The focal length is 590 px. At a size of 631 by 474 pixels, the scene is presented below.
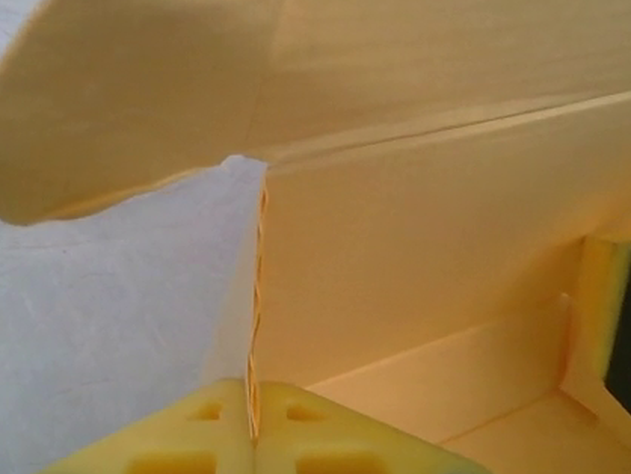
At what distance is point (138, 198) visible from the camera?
0.237 m

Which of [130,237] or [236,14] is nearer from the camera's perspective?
[236,14]

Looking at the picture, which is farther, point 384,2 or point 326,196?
point 326,196

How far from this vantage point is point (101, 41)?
58 mm

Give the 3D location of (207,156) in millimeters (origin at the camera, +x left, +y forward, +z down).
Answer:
(14, 76, -11)

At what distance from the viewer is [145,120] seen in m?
0.068

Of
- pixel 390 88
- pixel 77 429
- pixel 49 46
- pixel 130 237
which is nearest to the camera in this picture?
pixel 49 46

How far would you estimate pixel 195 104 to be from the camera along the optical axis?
6.9 centimetres

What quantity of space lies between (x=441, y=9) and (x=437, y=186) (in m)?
0.037

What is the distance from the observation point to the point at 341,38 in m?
0.070

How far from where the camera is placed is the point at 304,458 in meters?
0.072

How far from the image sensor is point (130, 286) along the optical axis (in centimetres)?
21.0

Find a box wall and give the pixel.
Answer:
[426, 230]

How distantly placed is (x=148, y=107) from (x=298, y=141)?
0.072 ft

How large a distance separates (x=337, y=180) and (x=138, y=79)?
0.120ft

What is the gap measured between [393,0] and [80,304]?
6.61 inches

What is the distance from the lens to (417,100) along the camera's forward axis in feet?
0.279

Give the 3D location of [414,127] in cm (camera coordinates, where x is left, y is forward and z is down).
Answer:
(-1.5, 8.9, -1.6)
